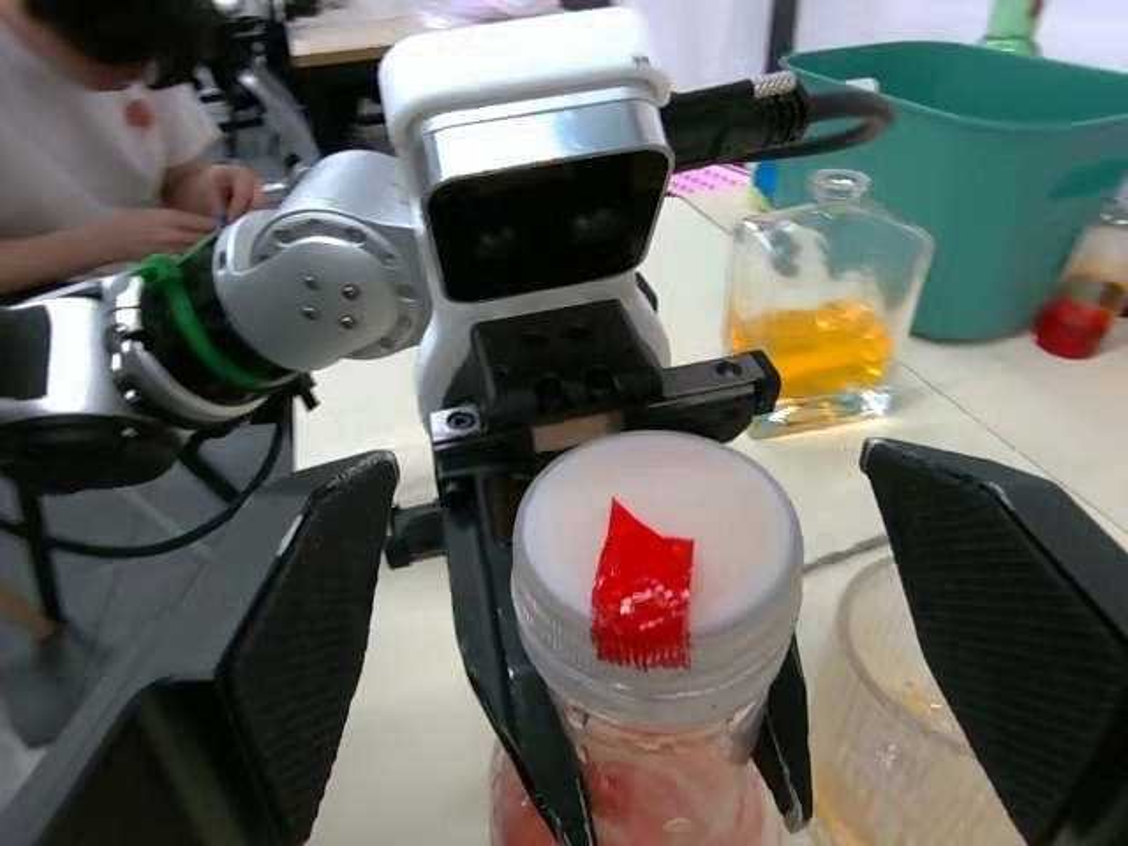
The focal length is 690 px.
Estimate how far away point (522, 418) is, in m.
0.136
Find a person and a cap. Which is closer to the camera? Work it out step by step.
Person: pixel (106, 166), depth: about 91.2 cm
Cap: pixel (651, 538), depth: about 8.9 cm
Comparison: 8.9 < 91.2
Answer: cap
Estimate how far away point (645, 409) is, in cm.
14.0
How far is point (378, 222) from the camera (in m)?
0.219
